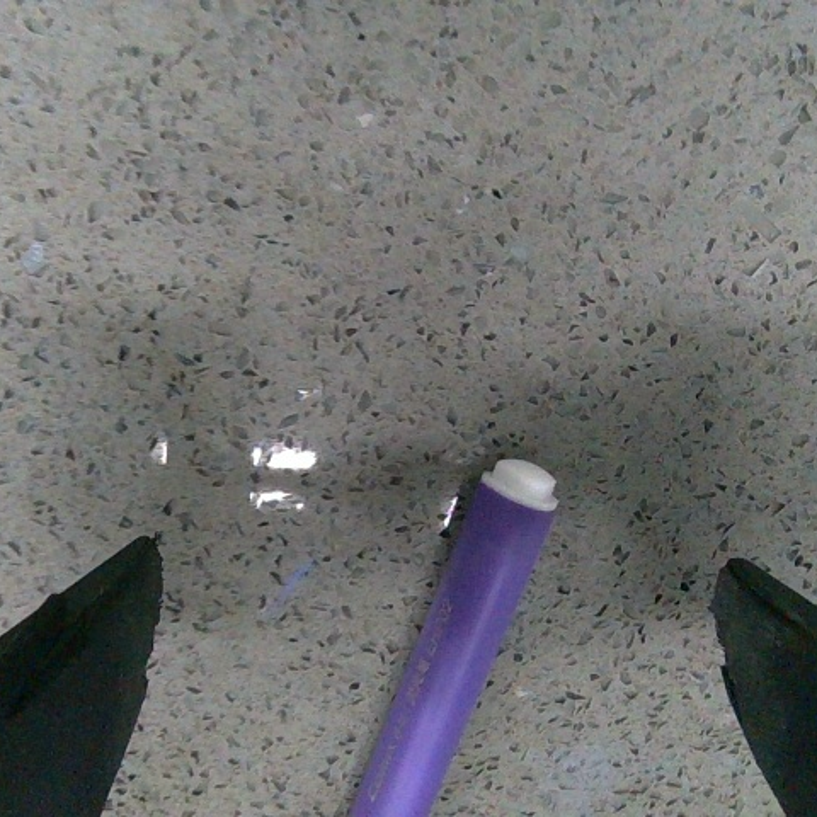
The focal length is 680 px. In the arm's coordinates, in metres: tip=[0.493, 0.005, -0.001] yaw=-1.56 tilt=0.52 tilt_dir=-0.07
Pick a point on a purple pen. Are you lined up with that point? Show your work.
Purple pen: pixel (509, 518)
Spot straight below the gripper: (408, 523)
Gap right in the image ≈ 0.017 m
Gap up in the image ≈ 0.004 m
Image right, in the arm's axes = (cos(yaw), sin(yaw)) = (cos(-1.56), sin(-1.56)) = (0.011, -1.000)
Image up, in the arm's axes = (-sin(yaw), cos(yaw)) = (1.000, 0.011)
Move = gap right × image right + gap up × image up = 0.017 × (0.011, -1.000) + 0.004 × (1.000, 0.011) = (0.004, -0.017) m
New position = tip + move = (0.493, 0.005) + (0.004, -0.017) = (0.497, -0.012) m
Distance to move = √(0.004² + (-0.017)²) = 0.017 m
Lined up (within 0.02 m)? 0.017 < 0.02, so yes
